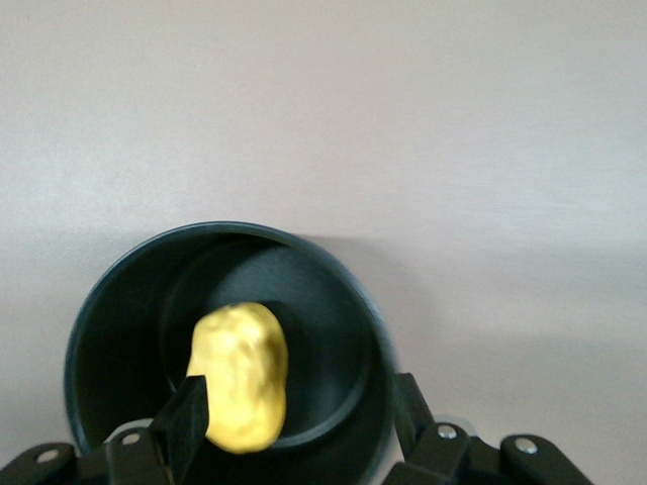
> What is the Euclidean distance between the potato at (240,375) and the spot at (473,299)?
16.1 cm.
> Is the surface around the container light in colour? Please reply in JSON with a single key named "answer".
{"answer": "yes"}
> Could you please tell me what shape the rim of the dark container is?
Round, like a circle
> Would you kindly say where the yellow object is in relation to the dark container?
Inside the dark container
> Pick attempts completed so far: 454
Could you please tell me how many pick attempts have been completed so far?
So far, 454 pick attempts have been completed.
